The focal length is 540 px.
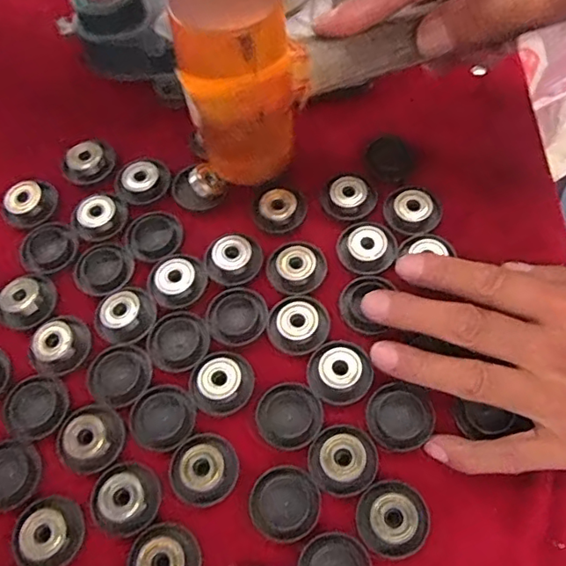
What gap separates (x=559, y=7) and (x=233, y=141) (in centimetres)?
17.3

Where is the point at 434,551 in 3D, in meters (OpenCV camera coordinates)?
(0.069, 0.122, 0.240)

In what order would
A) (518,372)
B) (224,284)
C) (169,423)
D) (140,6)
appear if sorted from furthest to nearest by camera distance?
1. (140,6)
2. (224,284)
3. (169,423)
4. (518,372)

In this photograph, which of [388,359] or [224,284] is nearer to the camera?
[388,359]

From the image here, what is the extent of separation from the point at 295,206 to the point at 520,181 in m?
0.14

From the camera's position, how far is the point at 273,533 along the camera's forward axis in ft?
0.81

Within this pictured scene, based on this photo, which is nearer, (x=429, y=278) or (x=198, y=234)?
(x=429, y=278)

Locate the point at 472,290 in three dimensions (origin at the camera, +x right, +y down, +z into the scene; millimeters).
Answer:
(95, 4, 267)

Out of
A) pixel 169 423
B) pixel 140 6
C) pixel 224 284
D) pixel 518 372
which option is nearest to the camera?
pixel 518 372

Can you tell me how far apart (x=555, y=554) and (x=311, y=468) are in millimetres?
117

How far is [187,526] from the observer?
0.25m

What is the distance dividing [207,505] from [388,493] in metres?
0.09

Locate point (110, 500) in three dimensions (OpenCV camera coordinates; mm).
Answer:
(-81, 102, 253)

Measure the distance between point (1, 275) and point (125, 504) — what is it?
161mm

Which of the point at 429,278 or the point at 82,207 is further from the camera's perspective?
the point at 82,207

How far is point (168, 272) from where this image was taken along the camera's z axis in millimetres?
306

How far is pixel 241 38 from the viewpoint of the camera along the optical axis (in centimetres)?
23.5

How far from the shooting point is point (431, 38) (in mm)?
276

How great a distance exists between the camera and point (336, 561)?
239 mm

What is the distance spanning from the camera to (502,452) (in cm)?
24.1

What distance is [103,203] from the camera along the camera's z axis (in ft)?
1.08

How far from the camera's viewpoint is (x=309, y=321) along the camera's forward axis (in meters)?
0.29

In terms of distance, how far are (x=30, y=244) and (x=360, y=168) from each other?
202 millimetres
